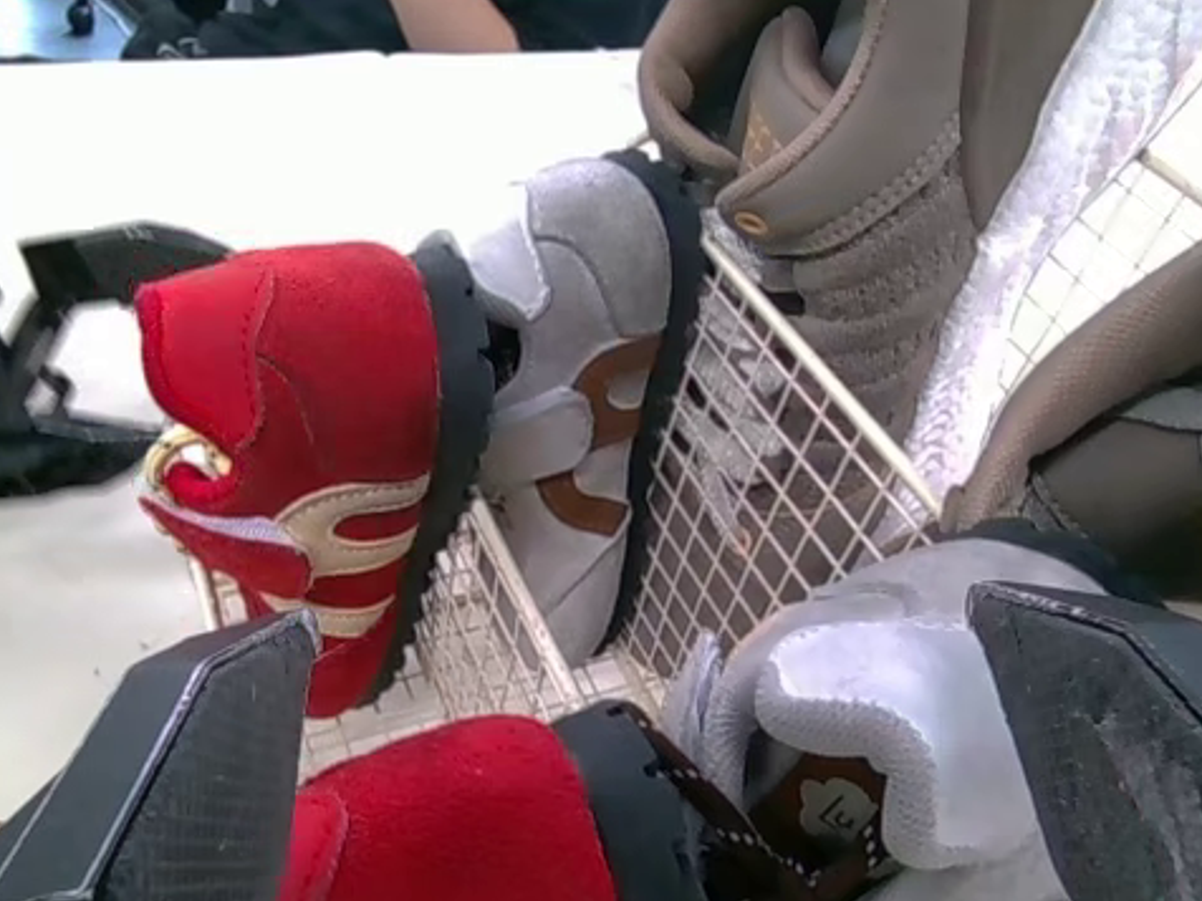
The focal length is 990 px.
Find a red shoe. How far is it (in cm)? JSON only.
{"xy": [329, 372], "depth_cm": 19.6}
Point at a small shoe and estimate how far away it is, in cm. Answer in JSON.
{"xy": [587, 271], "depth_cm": 23.2}
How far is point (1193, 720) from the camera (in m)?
0.07
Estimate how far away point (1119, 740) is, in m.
0.08
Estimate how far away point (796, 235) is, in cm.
22.1
